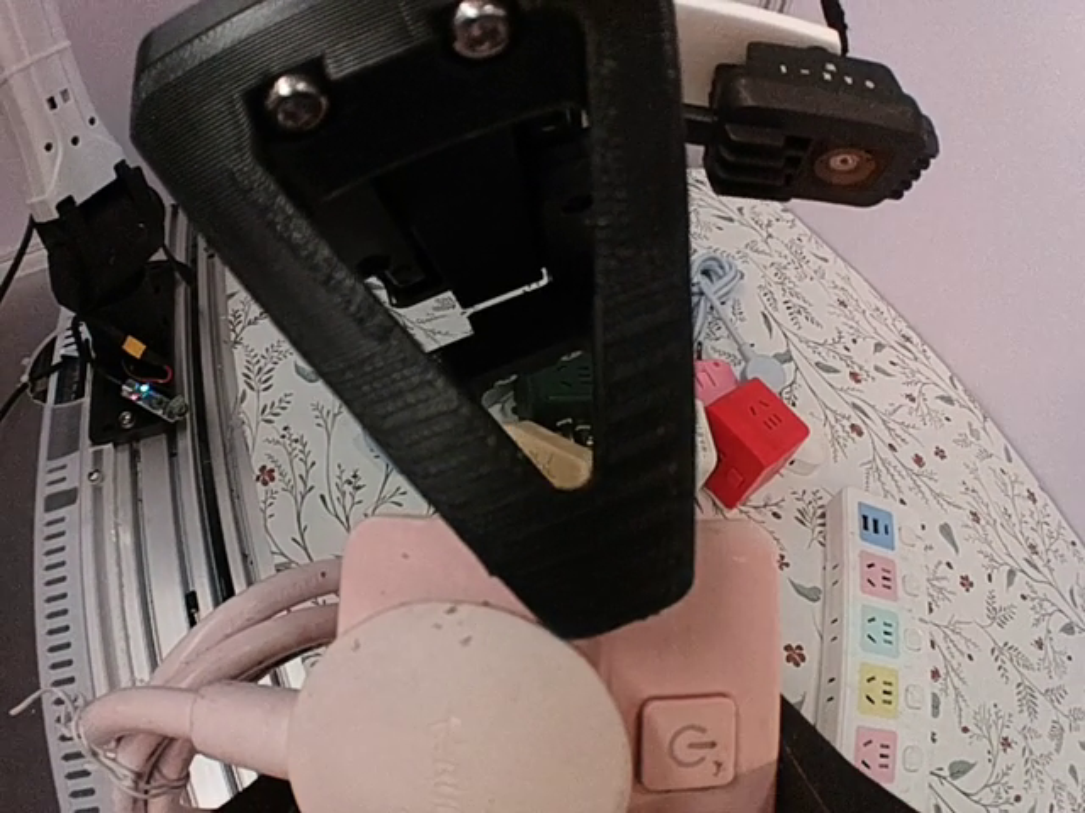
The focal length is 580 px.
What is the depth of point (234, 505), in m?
0.327
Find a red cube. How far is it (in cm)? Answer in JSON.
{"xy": [758, 432], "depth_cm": 36.5}
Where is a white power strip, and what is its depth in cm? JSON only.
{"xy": [875, 659], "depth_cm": 30.0}
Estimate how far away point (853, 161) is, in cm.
11.2
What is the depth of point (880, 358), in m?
0.551
